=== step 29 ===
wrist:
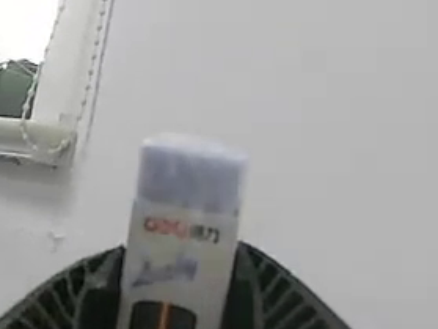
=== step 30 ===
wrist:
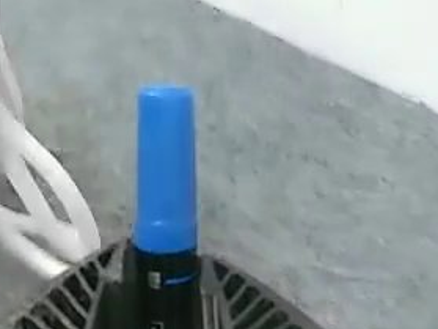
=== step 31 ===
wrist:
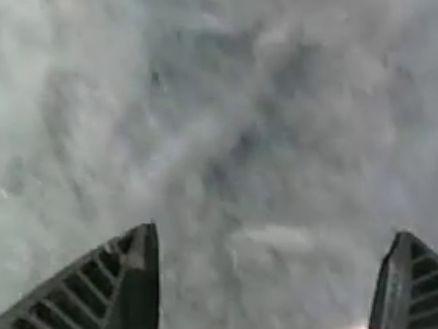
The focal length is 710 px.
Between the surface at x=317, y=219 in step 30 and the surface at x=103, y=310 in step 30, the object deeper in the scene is the surface at x=317, y=219 in step 30.
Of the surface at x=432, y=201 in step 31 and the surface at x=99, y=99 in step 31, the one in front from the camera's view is the surface at x=432, y=201 in step 31.
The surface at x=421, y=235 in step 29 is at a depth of 42.3 cm.
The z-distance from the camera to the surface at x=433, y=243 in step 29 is 41.8 cm.
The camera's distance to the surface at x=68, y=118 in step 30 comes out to 35.2 cm.
